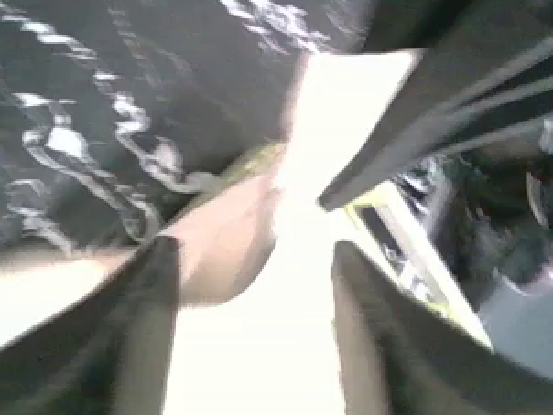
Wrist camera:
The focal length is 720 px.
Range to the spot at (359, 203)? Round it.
43 cm
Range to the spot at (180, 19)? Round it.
44 cm
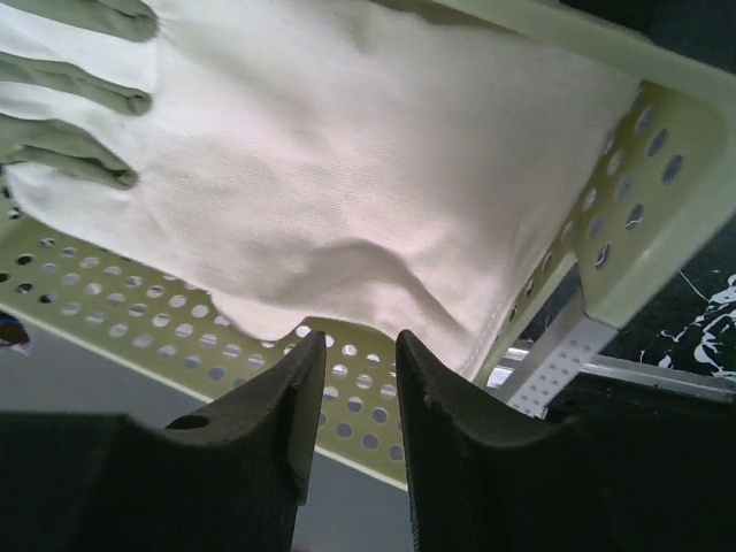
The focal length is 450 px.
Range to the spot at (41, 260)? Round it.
26 cm
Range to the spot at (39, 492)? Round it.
3 cm
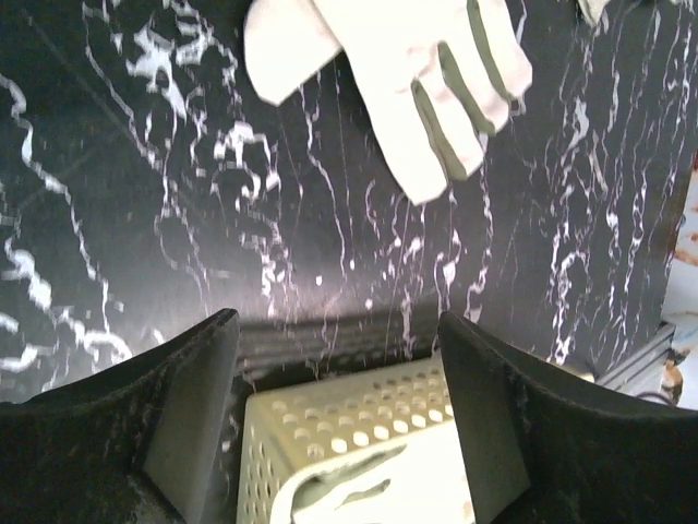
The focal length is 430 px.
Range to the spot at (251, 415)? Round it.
27 cm
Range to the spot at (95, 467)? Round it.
6 cm
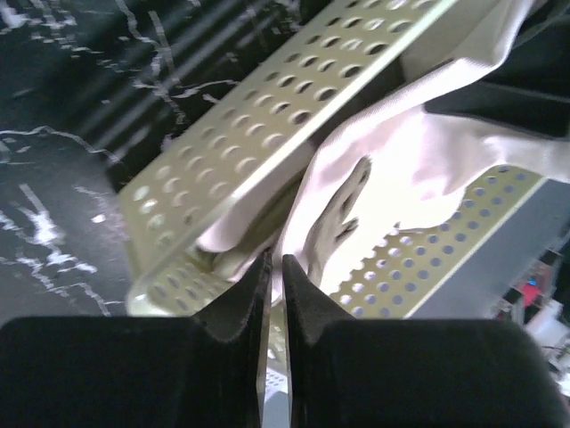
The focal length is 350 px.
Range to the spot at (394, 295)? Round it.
28 cm
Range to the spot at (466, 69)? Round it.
17 cm
